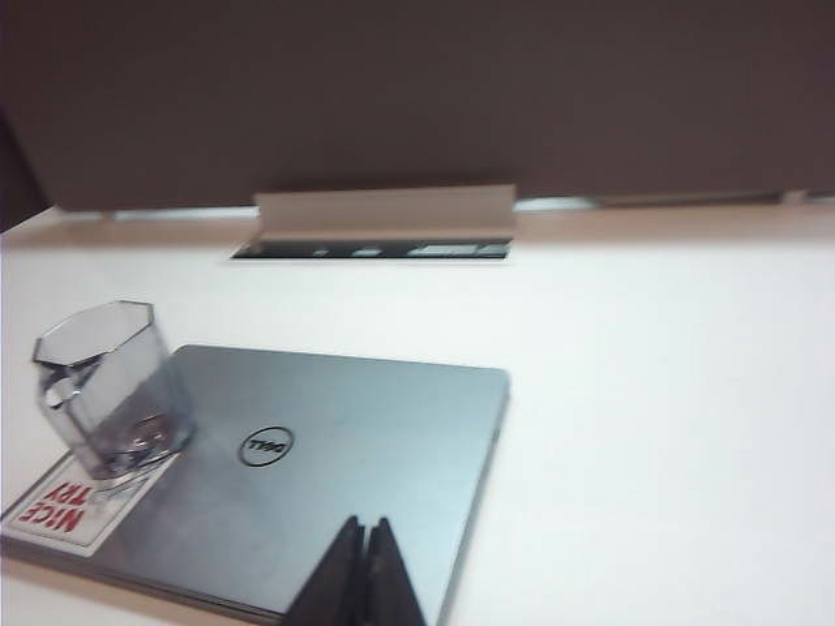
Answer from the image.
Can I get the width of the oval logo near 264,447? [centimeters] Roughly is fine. around 4 centimeters
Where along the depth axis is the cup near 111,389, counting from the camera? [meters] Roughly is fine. around 0.39 meters
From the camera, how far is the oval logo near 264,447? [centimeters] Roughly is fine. around 44 centimeters
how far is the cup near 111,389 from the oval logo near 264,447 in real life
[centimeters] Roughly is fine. around 11 centimeters
